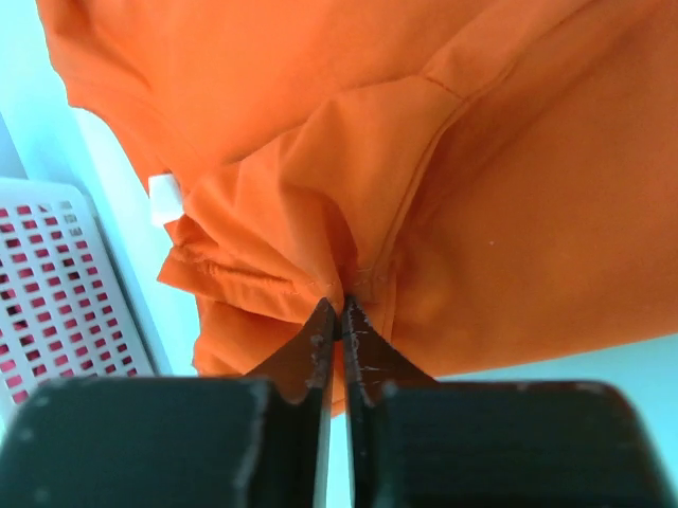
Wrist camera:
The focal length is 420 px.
Operator: is the camera less than 5 centimeters away from the orange cloth located at (507, 158)
A: Yes B: No
Robot: B
Operator: Of pixel (97, 459) and pixel (378, 211), which one is farther from the camera?
A: pixel (97, 459) B: pixel (378, 211)
Robot: B
Operator: What's the z-distance of pixel (314, 116) from the camera?
A: 20.0 centimeters B: 13.4 centimeters C: 9.0 centimeters D: 6.1 centimeters
Robot: B
Operator: checking depth order, pixel (194, 291) or pixel (388, 304) nearer the camera?
A: pixel (194, 291) B: pixel (388, 304)
Robot: B
Operator: I need to know: is pixel (440, 22) over 7 centimeters from the camera?
A: Yes B: No
Robot: A
Operator: how far away is pixel (314, 141) from the camera in this shot
A: 6.6 centimeters B: 28.2 centimeters C: 13.6 centimeters D: 58.3 centimeters
Robot: C
